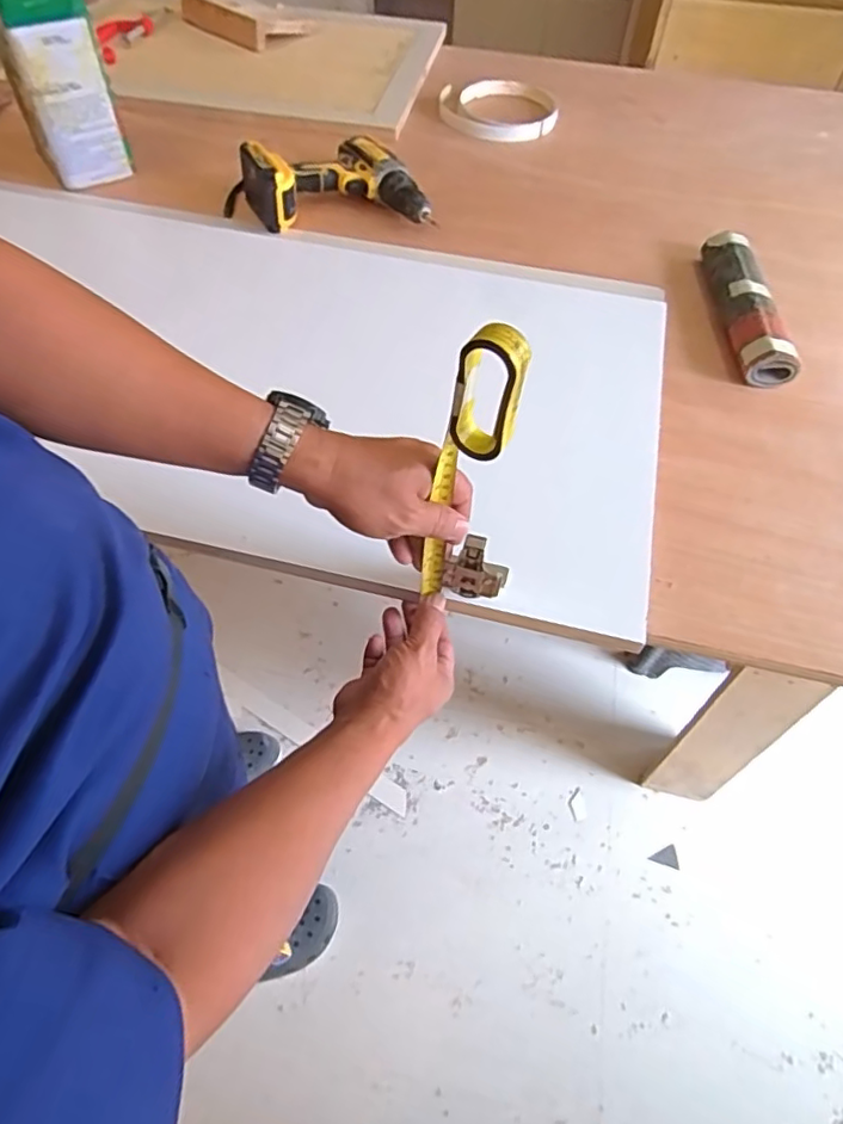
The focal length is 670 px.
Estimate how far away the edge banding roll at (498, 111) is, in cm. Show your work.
Endpoints: (438, 109), (558, 110)
True size: about 20.1 cm
Size in the image = sqrt((558 - 438)^2 + (110 - 109)^2) = 120 px
Depth = focal length * true size / size in the image = 670 * 20.1 / 120 = 112.2 cm
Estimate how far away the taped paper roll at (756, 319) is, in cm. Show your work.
Endpoints: (714, 234), (778, 386)
True size: about 19.7 cm
Size in the image = sqrt((778 - 714)^2 + (386 - 234)^2) = 165 px
Depth = focal length * true size / size in the image = 670 * 19.7 / 165 = 80.0 cm
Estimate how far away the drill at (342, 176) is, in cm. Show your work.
Endpoints: (223, 208), (427, 197)
True size: about 27.8 cm
Size in the image = sqrt((427 - 223)^2 + (208 - 197)^2) = 204 px
Depth = focal length * true size / size in the image = 670 * 27.8 / 204 = 91.3 cm
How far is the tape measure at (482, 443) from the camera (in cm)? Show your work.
Endpoints: (494, 322), (461, 595)
True size: about 18.2 cm
Size in the image = sqrt((494 - 461)^2 + (595 - 322)^2) = 275 px
Depth = focal length * true size / size in the image = 670 * 18.2 / 275 = 44.3 cm
